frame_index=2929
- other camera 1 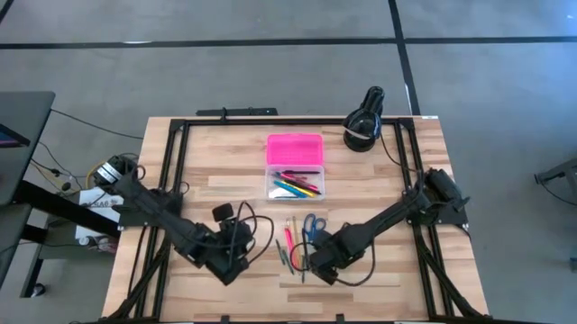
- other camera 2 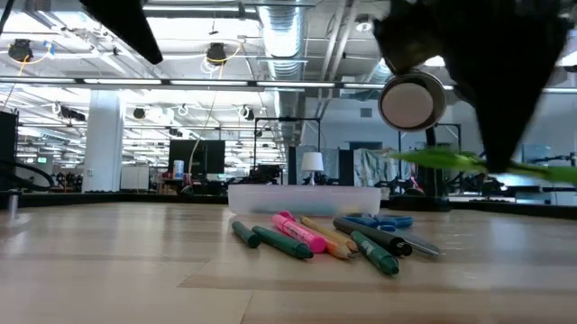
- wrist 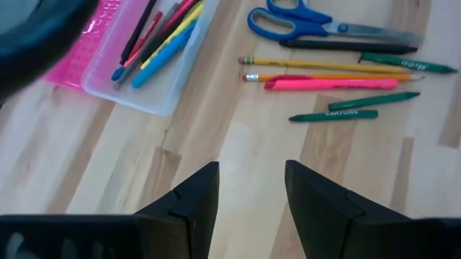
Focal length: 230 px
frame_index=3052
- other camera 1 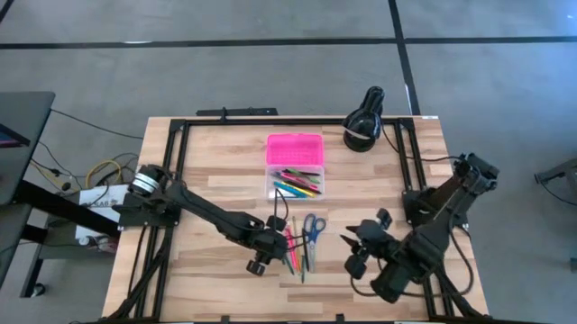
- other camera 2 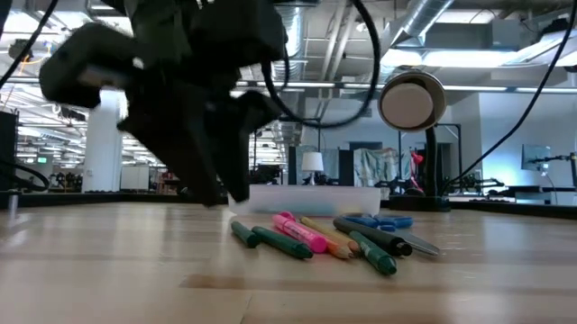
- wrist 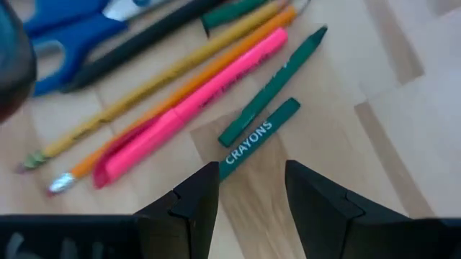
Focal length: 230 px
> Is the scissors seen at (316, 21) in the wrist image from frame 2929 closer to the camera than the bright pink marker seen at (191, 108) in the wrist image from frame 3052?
Nope
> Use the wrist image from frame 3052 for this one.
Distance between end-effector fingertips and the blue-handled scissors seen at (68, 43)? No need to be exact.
13 centimeters
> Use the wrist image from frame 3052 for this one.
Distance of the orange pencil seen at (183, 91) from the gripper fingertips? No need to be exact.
6 centimeters
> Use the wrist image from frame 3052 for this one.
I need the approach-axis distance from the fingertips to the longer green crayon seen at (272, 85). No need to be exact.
3 centimeters
